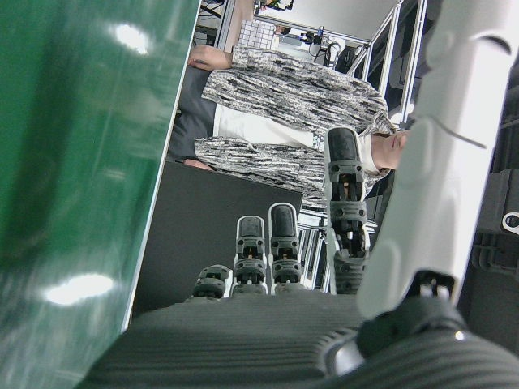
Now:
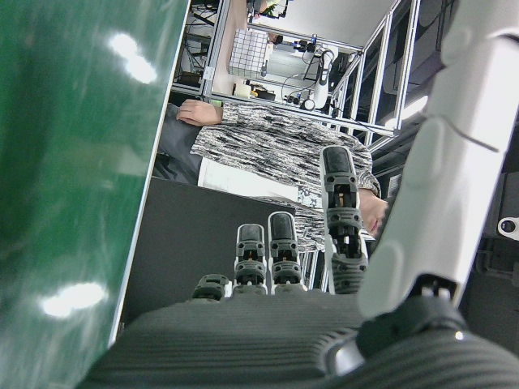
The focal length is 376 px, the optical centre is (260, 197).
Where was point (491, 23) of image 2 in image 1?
moved
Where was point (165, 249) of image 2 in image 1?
[174, 233]
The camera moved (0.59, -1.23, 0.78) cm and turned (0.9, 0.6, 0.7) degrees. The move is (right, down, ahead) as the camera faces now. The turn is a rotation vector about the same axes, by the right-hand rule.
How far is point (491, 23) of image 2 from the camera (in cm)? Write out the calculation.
Same point in image 1: it moved, so can't triangulate
Depth: about 7.1 cm
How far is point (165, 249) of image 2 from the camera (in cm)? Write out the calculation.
Same point in image 1: (174, 233)
Lens distortion: small
Corrected for the turn = (174, 233) rotated by (-0.9, -0.6, -0.7) degrees = (170, 240)
Parallax in y = 240 - 249 = -9 px, too small to triangulate
Depth: about 54.2 cm
